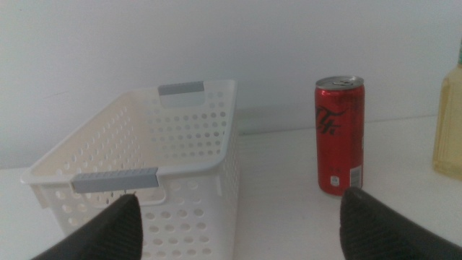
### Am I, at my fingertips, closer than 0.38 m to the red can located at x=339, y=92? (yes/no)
yes

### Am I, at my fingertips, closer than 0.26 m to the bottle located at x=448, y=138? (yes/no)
no

